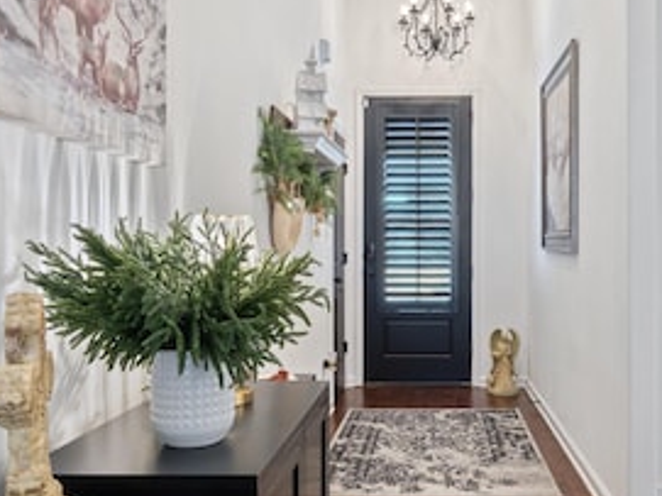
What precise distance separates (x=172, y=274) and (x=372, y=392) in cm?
482

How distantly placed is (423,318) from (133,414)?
15.2 feet

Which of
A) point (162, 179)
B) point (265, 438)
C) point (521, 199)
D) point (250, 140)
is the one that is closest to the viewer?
point (265, 438)

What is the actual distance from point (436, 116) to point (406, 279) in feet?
4.55

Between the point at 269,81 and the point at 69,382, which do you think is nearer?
the point at 69,382

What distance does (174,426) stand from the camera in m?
1.50

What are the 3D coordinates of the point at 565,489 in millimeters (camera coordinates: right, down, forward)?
(1124, 1155, 3532)

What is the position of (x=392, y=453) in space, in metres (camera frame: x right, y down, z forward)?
(0.36, 1.14, 4.25)

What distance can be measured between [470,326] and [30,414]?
5.45 meters

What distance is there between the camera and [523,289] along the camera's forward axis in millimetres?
6169

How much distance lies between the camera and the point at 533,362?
228 inches

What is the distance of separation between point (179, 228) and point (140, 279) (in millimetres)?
152

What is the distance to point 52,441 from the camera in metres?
1.63

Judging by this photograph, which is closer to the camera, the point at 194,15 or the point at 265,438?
the point at 265,438

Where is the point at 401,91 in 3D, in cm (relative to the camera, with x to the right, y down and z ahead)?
(61, -130, 636)

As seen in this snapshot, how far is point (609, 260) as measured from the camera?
3.28 meters

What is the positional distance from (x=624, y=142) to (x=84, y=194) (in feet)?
7.05

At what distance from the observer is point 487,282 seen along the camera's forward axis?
6.22 meters

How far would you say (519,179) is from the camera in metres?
6.19

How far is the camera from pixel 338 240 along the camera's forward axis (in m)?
5.93

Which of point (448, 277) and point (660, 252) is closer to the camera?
point (660, 252)

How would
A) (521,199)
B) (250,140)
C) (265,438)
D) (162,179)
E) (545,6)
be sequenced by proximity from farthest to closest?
(521,199), (545,6), (250,140), (162,179), (265,438)

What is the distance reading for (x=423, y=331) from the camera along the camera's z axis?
20.8 ft
